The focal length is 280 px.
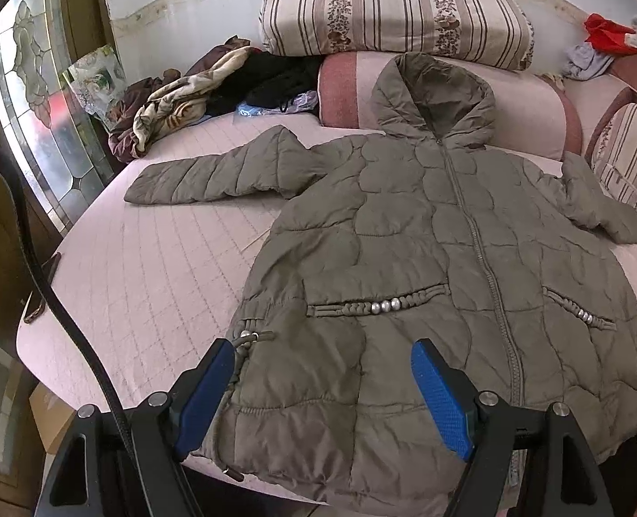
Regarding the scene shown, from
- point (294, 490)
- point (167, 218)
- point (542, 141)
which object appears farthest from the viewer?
point (542, 141)

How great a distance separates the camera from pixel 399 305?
0.242 meters

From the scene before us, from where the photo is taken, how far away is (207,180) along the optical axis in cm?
44.1

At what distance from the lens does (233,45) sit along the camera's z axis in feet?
2.226

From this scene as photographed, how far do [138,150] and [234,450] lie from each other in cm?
75.6

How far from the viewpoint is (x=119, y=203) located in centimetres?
48.7

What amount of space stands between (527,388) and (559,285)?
0.465ft

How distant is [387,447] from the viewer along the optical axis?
158 mm

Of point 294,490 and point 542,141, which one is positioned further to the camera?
point 542,141

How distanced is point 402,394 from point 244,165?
394mm

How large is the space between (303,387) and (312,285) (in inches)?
4.08

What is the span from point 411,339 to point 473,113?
528mm

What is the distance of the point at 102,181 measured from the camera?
32.93 inches

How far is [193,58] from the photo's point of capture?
78.2 centimetres

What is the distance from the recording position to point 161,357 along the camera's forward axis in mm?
246

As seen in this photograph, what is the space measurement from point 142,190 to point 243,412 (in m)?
0.482

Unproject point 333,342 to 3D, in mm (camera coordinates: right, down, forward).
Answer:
(12, 68, 217)

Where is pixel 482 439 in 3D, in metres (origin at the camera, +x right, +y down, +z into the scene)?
(0.043, 0.047, 0.051)

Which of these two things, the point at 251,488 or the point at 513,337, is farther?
the point at 513,337

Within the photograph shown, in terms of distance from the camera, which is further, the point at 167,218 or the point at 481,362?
the point at 167,218

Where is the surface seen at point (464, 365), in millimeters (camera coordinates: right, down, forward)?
(117, 85, 186)

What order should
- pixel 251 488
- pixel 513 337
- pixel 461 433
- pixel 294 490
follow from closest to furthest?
pixel 461 433
pixel 294 490
pixel 251 488
pixel 513 337

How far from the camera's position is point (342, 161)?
1.478ft
